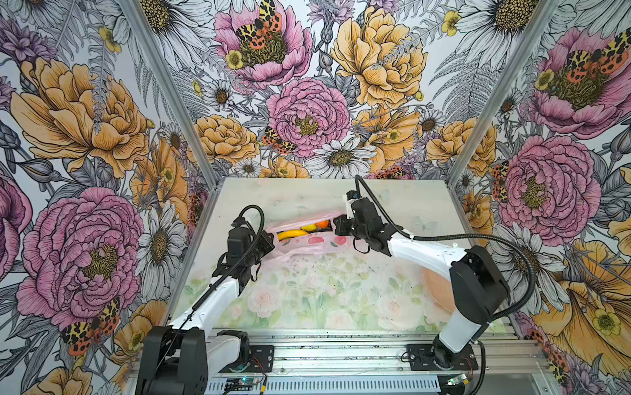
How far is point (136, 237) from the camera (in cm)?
76.1
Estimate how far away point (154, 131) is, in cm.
84.2
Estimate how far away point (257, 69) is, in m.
0.878
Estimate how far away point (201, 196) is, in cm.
117.1
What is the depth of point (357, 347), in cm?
79.2
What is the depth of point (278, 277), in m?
0.927
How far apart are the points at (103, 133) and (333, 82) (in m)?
0.711
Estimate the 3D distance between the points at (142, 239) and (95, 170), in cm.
25.3
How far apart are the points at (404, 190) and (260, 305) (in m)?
0.826
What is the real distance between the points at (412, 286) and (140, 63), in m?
1.162
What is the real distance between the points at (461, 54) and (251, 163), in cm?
94.0
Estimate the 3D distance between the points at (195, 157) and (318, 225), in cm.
63.5
